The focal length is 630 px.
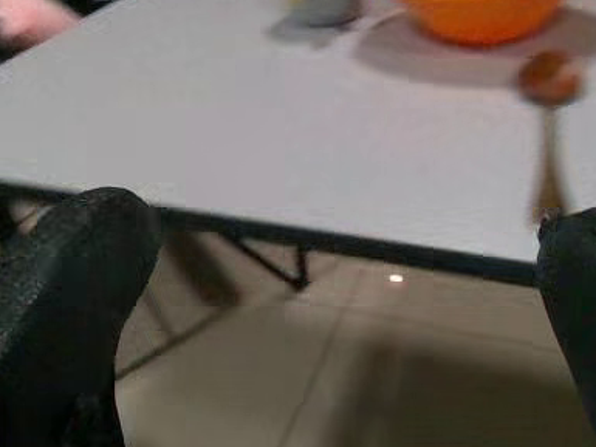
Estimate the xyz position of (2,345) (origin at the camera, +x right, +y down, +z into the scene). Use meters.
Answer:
(-0.029, 0.012, 0.062)

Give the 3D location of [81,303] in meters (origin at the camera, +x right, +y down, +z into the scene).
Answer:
(-0.026, 0.010, 0.076)

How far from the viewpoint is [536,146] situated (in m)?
0.379

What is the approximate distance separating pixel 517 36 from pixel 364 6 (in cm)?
17.2

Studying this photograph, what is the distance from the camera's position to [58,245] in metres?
0.077

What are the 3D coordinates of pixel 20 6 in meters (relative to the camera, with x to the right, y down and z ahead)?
(-0.417, -0.326, 0.926)

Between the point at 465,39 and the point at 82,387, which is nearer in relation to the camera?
the point at 82,387

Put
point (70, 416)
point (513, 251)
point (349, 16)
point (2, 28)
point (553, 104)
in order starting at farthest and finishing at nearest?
point (2, 28) > point (349, 16) > point (553, 104) > point (513, 251) > point (70, 416)

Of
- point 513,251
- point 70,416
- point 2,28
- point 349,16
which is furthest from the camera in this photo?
point 2,28

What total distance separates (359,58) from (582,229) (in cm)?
45.7

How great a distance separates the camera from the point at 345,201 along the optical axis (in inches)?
14.30

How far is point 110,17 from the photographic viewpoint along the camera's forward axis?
0.714 metres

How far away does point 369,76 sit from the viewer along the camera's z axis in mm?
491

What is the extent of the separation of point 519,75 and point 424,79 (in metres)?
0.069

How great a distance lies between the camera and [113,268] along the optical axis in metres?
0.086

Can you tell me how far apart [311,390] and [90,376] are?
99.6 cm

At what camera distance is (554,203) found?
33.4cm

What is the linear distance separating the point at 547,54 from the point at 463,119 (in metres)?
0.093

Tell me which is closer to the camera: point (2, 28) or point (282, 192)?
point (282, 192)

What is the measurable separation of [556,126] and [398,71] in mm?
140

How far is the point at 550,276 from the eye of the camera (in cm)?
9.8

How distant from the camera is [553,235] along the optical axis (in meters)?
0.095

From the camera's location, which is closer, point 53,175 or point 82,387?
point 82,387
